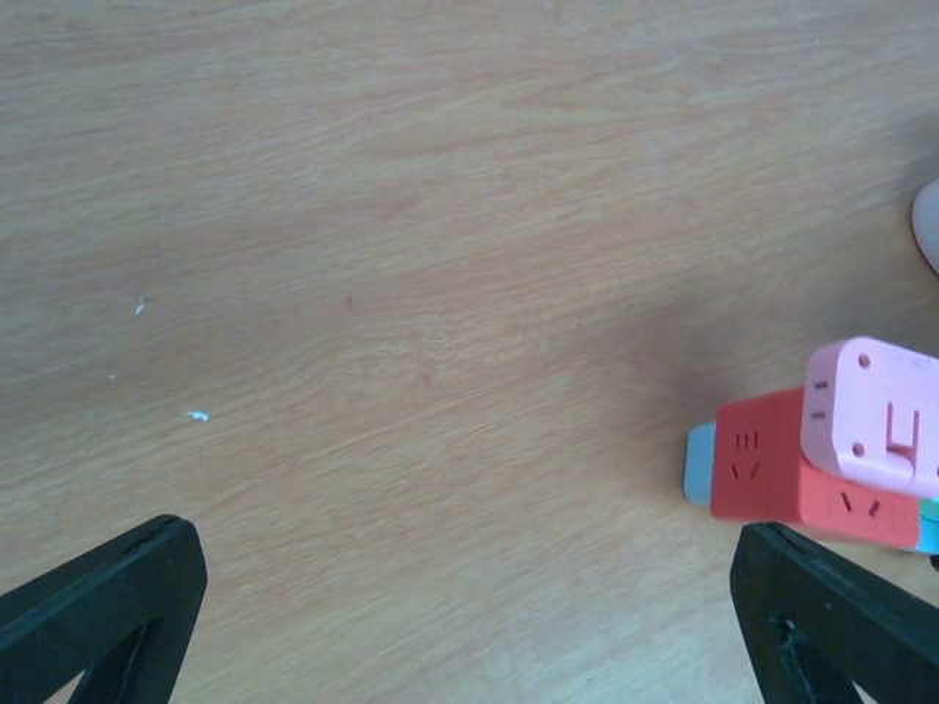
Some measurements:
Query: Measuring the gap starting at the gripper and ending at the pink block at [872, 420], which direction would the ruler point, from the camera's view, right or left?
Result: right
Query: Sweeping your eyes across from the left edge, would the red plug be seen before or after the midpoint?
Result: after
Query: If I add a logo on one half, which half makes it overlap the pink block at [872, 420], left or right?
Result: right
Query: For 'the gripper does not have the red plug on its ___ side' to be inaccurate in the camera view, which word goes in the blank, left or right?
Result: right
